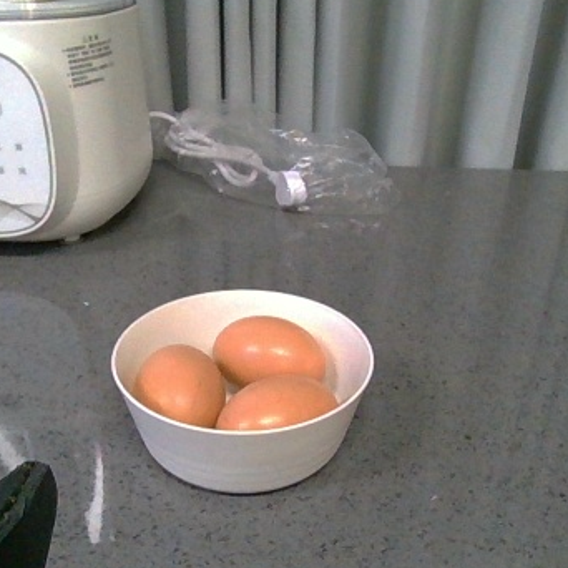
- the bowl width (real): 10.8 cm
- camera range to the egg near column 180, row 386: 29.1 cm
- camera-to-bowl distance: 26.9 cm
